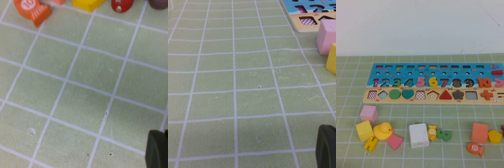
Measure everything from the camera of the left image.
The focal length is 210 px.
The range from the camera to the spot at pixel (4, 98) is 0.213 m.
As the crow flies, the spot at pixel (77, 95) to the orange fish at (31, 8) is 0.107 m.
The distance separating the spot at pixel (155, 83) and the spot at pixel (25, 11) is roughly 0.155 m.
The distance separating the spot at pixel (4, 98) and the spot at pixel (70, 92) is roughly 0.067 m.
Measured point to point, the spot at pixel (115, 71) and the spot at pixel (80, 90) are 0.041 m apart.
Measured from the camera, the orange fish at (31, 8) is 0.228 m away.
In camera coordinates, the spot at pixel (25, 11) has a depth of 0.228 m.
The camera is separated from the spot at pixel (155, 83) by 0.210 m.
